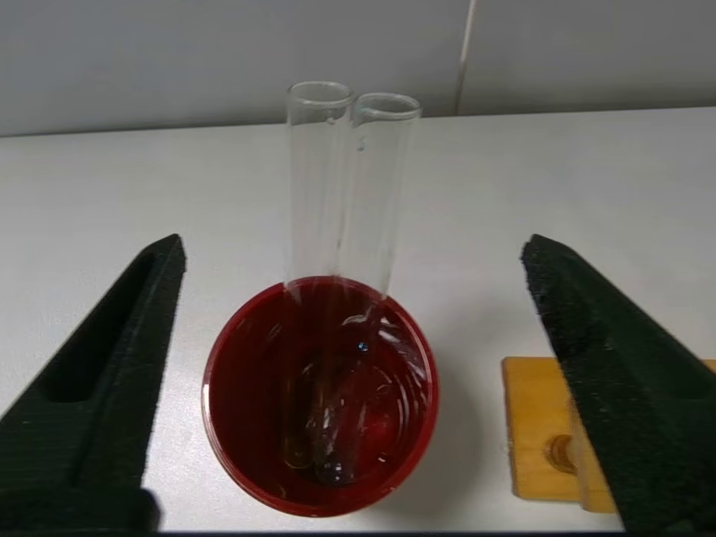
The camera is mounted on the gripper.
Tell me how far into the scene pixel (x=487, y=115) sits, measured from the camera. Around 32.6 centimeters.
So how far away from us is the cup located at (x=242, y=455) in this picture? Around 17.9 centimeters.
Can you measure pixel (x=571, y=169) to the cup located at (x=242, y=455)? Around 24.7 centimeters.
How far is pixel (x=487, y=115) from pixel (x=25, y=349)? Around 32.2 centimeters.
I want to know how far pixel (x=210, y=428) is from the camera. Around 16.7 centimeters.
Work out how far pixel (x=571, y=169) is from the camera's viewpoint. Around 30.6 centimeters.
Say how far pixel (x=185, y=405) is from pixel (x=521, y=282). Around 19.5 centimeters.
